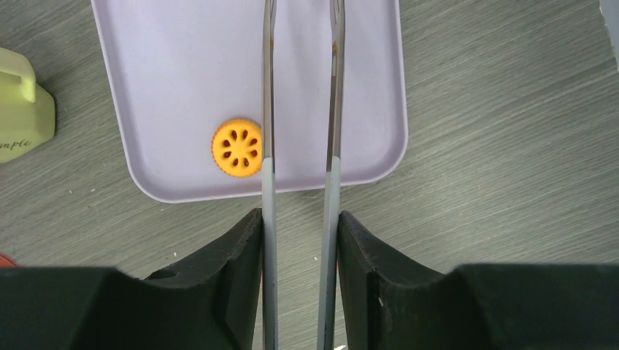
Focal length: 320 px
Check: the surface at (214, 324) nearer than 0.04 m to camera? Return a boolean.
false
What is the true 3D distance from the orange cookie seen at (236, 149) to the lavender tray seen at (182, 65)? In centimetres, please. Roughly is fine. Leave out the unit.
8
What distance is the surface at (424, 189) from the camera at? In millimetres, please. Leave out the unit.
250
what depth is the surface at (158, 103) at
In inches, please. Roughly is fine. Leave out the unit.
10
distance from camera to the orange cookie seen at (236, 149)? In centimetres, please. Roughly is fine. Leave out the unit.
25
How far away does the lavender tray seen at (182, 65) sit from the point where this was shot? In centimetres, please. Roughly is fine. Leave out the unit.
25
